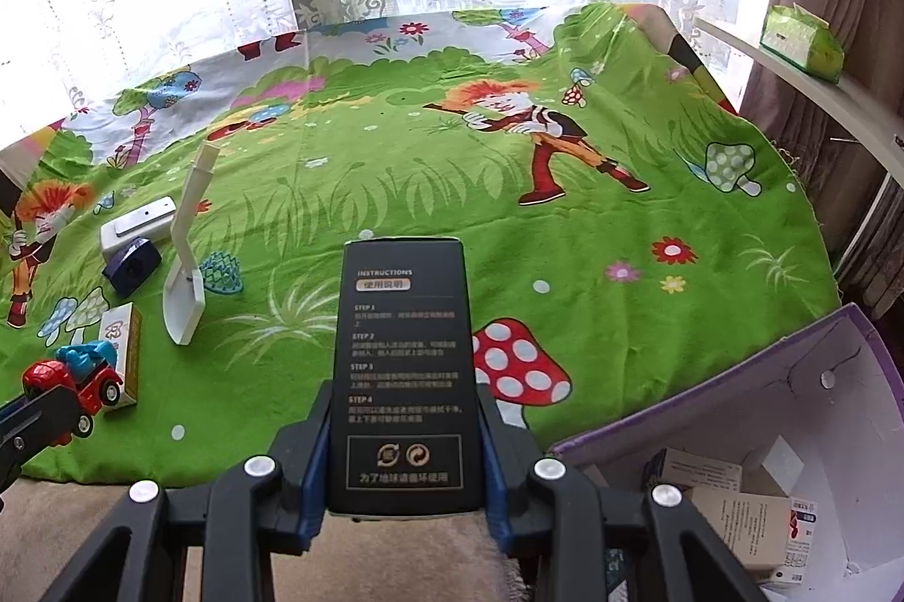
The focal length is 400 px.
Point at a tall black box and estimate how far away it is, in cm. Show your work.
Position in the image: (405, 377)
Edge pixels: (332, 378), (474, 376)
Span in pixels = √((474 − 332)² + (378 − 376)²) = 142 px
Physical span ≈ 3.7 cm
Depth = focal length × physical span ÷ span in pixels = 400 × 3.7 ÷ 142 = 10.4 cm
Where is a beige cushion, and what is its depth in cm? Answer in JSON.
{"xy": [401, 599], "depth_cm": 11.0}
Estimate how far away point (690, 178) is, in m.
0.255
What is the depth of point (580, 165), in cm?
30.7
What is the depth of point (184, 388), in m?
0.210
